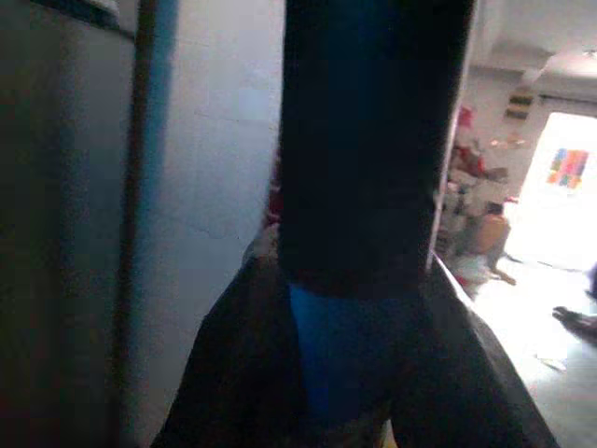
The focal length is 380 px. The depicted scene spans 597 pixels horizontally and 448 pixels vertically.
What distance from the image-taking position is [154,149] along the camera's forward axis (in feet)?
2.66

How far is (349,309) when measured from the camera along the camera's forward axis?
2.40 inches

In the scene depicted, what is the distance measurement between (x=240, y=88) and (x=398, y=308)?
701 millimetres

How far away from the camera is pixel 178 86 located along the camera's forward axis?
76.1 cm

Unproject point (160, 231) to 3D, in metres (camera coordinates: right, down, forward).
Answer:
(-0.303, 0.027, 0.838)

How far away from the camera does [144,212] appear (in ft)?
2.80

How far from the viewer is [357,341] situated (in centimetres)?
6.3

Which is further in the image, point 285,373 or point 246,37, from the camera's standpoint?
point 246,37

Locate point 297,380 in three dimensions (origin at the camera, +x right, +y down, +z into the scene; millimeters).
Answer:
(0, 28, 65)

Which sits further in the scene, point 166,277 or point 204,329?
point 166,277

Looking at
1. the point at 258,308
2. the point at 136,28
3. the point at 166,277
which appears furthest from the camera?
the point at 166,277

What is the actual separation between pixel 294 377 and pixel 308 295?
0.050ft

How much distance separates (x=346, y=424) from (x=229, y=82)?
717 millimetres

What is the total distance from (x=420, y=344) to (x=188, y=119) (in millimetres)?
779

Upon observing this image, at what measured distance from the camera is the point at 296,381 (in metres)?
0.07

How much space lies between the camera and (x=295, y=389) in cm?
6.6

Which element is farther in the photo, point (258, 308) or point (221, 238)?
point (221, 238)

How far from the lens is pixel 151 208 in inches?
33.30

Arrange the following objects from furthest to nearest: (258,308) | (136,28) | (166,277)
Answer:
(166,277), (136,28), (258,308)

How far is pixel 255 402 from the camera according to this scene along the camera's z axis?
6.1 centimetres

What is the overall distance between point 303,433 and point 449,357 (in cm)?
2.9

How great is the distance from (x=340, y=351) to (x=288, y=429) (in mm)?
17

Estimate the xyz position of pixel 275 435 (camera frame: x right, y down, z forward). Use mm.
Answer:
(-4, 37, 65)
